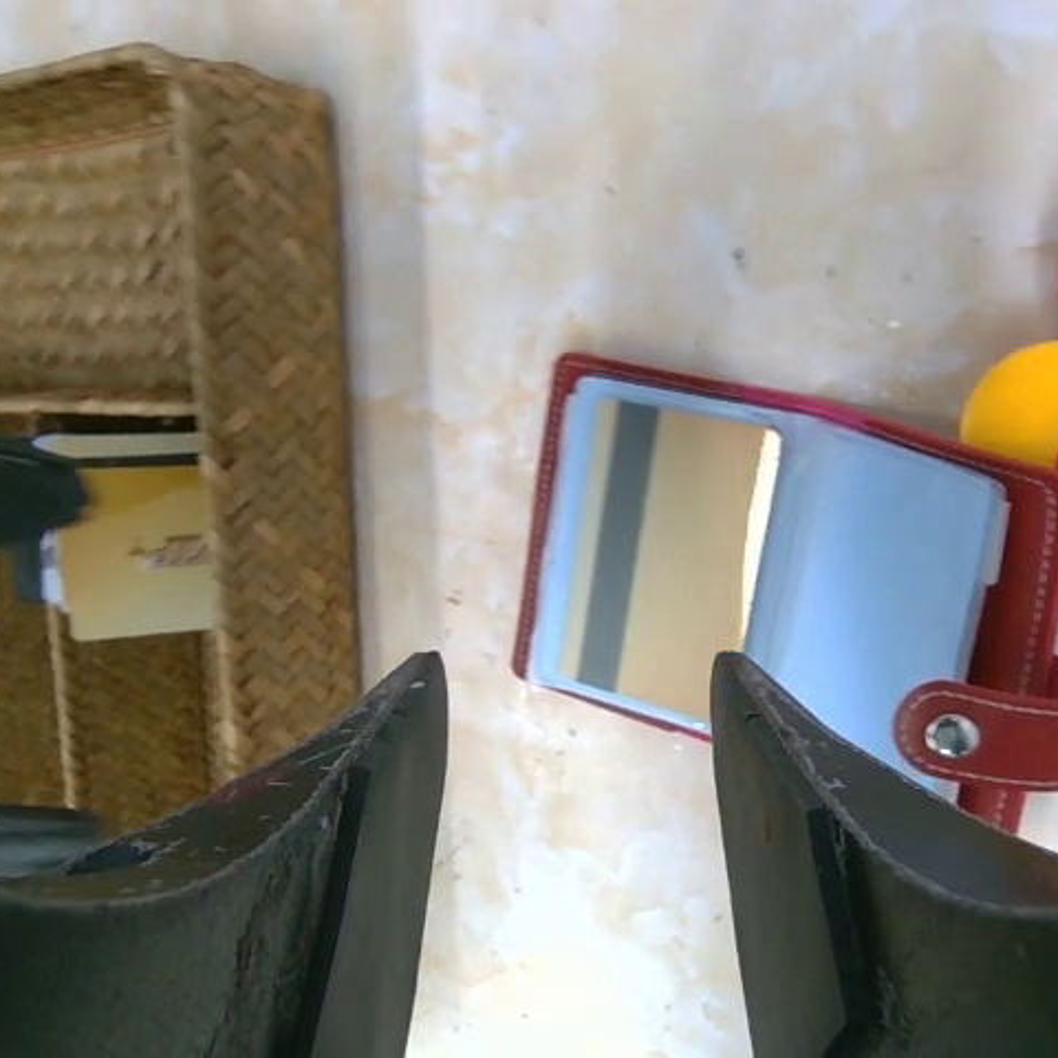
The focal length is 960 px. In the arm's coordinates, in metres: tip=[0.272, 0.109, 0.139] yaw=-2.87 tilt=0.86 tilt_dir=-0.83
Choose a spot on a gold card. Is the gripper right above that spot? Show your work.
Gold card: pixel (139, 589)
Where the gripper would land: (790, 565)
Error right in the image: about -0.199 m
Error up in the image: about -0.016 m
Image right, in the arm's axes = (cos(yaw), sin(yaw)) = (cos(-2.87), sin(-2.87)) = (-0.963, -0.268)
Image up, in the arm's axes = (-sin(yaw), cos(yaw)) = (0.268, -0.963)
Move = error right * image right + error up * image up = -0.199 * (-0.963, -0.268) + (-0.016) * (0.268, -0.963) = (0.187, 0.069) m
Goal = tip + move = (0.272, 0.109) + (0.187, 0.069) = (0.459, 0.178) m
Distance to move = sqrt(0.187^2 + 0.069^2) = 0.199 m
Lined up (within 0.02 m)? 0.199 >= 0.02, so no
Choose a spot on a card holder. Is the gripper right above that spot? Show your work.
Card holder: pixel (1010, 743)
Where the gripper would land: (790, 565)
Error right in the image: about 0.059 m
Error up in the image: about -0.025 m
Image right, in the arm's axes = (cos(yaw), sin(yaw)) = (cos(-2.87), sin(-2.87)) = (-0.963, -0.268)
Image up, in the arm's axes = (-sin(yaw), cos(yaw)) = (0.268, -0.963)
Move = error right * image right + error up * image up = 0.059 * (-0.963, -0.268) + (-0.025) * (0.268, -0.963) = (-0.064, 0.008) m
Goal = tip + move = (0.272, 0.109) + (-0.064, 0.008) = (0.208, 0.117) m
Distance to move = sqrt((-0.064)^2 + 0.008^2) = 0.064 m
Lined up (within 0.02 m)? 0.064 >= 0.02, so no
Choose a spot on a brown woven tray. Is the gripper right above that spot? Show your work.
Brown woven tray: pixel (49, 232)
Where the gripper would land: (790, 565)
Error right in the image: about -0.311 m
Error up in the image: about 0.111 m
Image right, in the arm's axes = (cos(yaw), sin(yaw)) = (cos(-2.87), sin(-2.87)) = (-0.963, -0.268)
Image up, in the arm's axes = (-sin(yaw), cos(yaw)) = (0.268, -0.963)
Move = error right * image right + error up * image up = -0.311 * (-0.963, -0.268) + 0.111 * (0.268, -0.963) = (0.329, -0.024) m
Goal = tip + move = (0.272, 0.109) + (0.329, -0.024) = (0.601, 0.085) m
Distance to move = sqrt(0.329^2 + (-0.024)^2) = 0.330 m
Lined up (within 0.02 m)? 0.330 >= 0.02, so no
